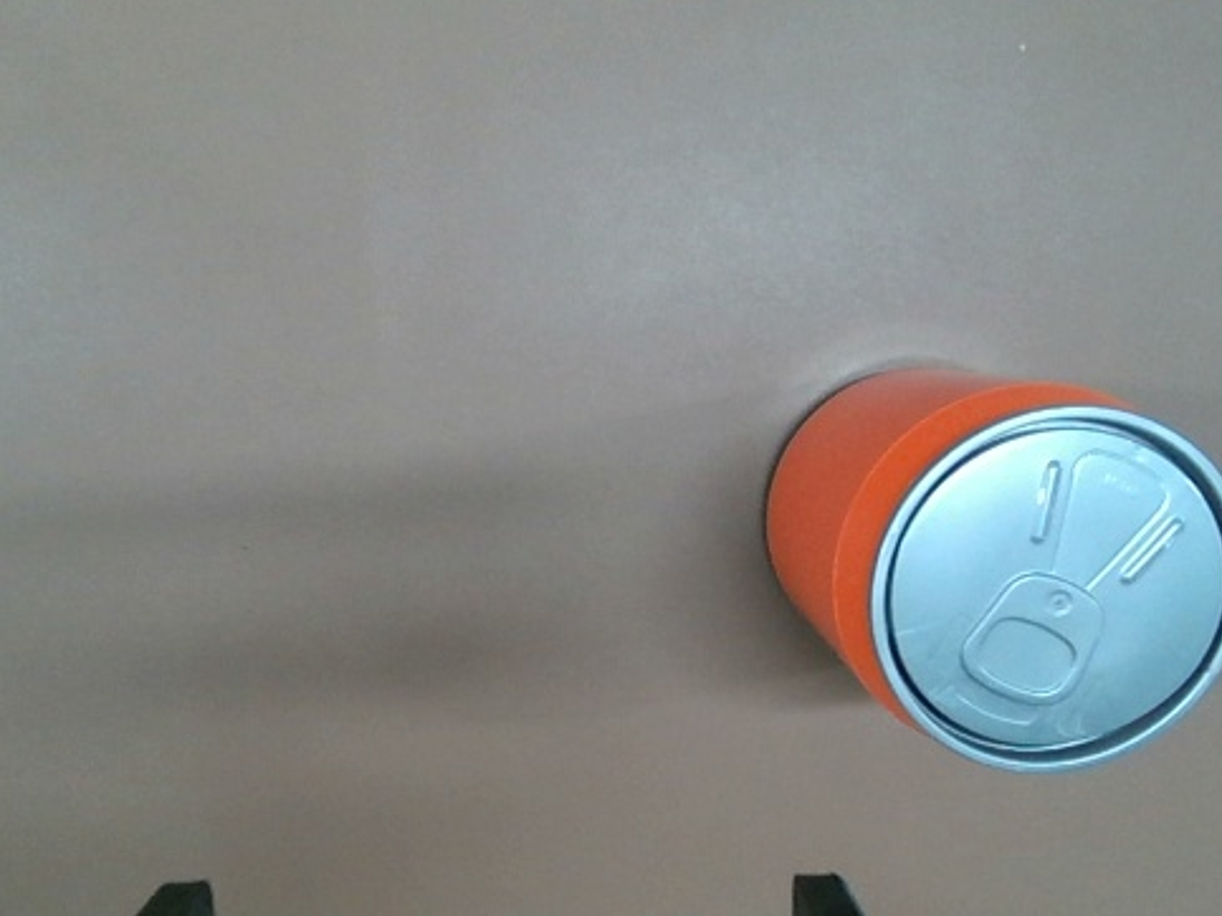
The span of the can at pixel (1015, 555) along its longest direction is 24.4 centimeters.
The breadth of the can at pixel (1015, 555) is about 16.5 centimeters.
